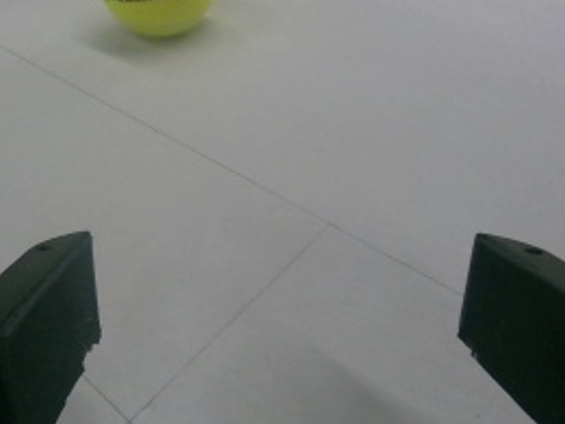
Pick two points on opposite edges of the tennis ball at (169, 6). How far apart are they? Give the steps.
Actual size ≈ 5.2 cm
Edge pixels: (109, 6), (208, 6)
Size in the image = 208 - 109 = 99 px
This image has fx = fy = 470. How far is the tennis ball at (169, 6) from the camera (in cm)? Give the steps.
Depth = focal length · actual size / size in the image = 470 · 5.2 / 99 = 24.7 cm
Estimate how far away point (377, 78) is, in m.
0.233
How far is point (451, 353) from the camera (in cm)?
13.3
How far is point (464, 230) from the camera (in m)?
0.164
